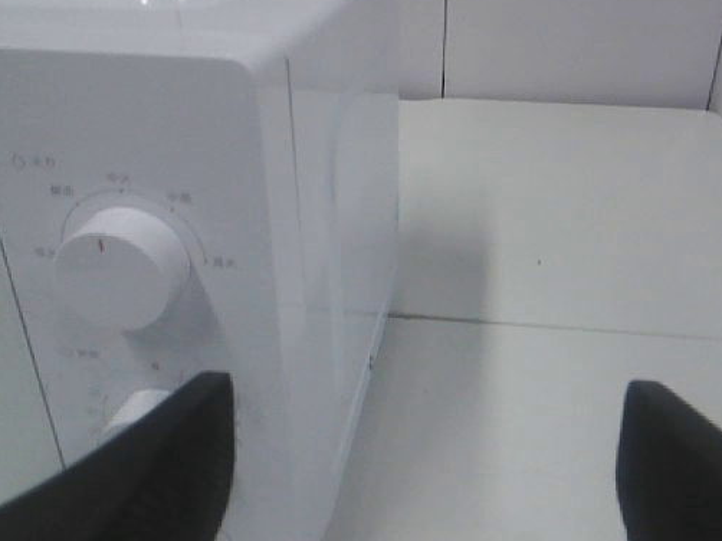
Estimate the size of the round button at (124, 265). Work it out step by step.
True span ~ 4.0 cm
Opposite edges: (77, 313), (166, 224)
Span in the image = sqrt((166 - 77)**2 + (313 - 224)**2) = 126 px
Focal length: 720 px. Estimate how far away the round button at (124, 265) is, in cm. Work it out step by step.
Depth = focal length * true span / span in the image = 720 * 4.0 / 126 = 22.9 cm
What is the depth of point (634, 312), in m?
0.539
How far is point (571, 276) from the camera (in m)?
0.583
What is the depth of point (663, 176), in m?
0.786
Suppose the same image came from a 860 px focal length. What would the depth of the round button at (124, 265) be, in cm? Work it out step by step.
Depth = focal length * true span / span in the image = 860 * 4.0 / 126 = 27.3 cm
